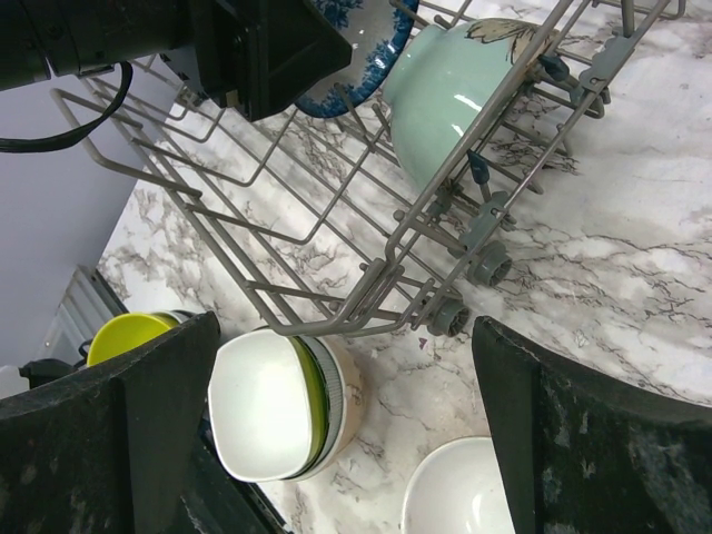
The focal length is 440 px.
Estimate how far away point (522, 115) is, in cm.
34.0
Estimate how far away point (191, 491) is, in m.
0.46
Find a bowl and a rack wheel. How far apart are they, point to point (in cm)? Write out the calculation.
Bowl: pixel (456, 488), depth ≈ 30.0 cm
Rack wheel: pixel (491, 267), depth ≈ 30.0 cm
Offset across the image ≈ 15.5 cm
Depth offset = 30.0 - 30.0 = 0.0 cm
Total distance = √(offset across the image² + depth offset²) = √(15.5² + 0.0²) = 15.5 cm
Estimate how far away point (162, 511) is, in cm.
10.9
